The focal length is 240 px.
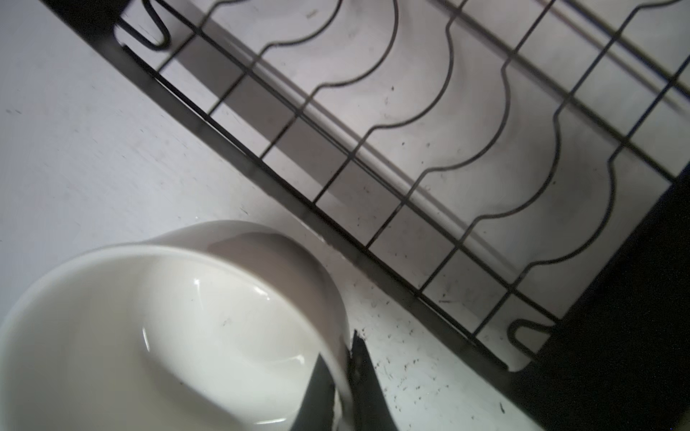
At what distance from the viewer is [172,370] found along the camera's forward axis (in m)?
0.11

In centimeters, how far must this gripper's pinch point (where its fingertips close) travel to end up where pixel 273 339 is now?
3.6

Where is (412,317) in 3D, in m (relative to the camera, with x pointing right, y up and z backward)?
(0.043, -0.062, -0.151)

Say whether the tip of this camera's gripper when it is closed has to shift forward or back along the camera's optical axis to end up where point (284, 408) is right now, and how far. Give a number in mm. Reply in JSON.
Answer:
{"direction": "forward", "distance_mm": 21}

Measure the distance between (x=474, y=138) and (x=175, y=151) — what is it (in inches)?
7.29

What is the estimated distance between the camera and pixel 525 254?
0.14 meters

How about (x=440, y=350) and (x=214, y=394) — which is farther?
(x=440, y=350)

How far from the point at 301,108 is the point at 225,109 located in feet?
0.16

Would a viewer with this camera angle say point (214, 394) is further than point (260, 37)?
No

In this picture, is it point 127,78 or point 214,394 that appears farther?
point 127,78

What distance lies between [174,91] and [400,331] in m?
0.20

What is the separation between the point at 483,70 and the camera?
0.14 m

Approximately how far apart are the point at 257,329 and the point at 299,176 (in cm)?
8.1

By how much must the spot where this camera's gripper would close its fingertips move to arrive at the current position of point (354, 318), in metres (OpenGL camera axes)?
(0.008, -0.012, -0.057)

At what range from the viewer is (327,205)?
148 mm

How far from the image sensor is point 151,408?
0.341ft

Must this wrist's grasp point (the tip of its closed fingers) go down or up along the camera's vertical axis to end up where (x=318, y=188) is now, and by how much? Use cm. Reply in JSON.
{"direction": "up", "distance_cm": 6.4}

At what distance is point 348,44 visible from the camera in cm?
14.3

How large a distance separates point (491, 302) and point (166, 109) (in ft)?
0.76

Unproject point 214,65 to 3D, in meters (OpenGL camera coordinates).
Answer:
(-0.080, 0.085, -0.150)

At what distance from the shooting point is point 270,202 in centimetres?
15.1

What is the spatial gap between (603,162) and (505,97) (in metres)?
0.07

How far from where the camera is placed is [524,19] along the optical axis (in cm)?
14.0

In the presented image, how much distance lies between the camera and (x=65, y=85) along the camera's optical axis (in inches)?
6.20

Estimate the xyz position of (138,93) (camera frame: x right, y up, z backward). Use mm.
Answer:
(-132, 71, -156)
